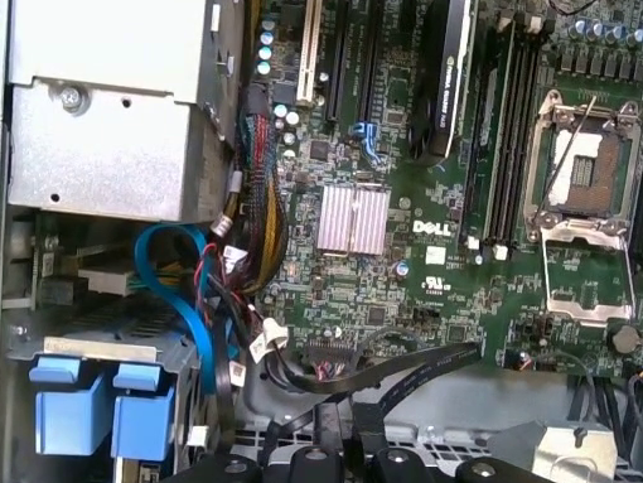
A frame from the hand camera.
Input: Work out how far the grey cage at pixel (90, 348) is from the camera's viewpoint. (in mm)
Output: Around 190 millimeters
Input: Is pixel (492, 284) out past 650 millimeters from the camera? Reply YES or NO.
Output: NO
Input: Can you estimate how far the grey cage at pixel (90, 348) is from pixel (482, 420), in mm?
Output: Around 289 millimeters
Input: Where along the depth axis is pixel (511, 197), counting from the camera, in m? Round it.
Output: Around 0.34 meters
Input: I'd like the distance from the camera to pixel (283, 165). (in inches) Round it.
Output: Around 13 inches
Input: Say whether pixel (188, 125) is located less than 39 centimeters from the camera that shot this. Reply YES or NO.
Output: YES
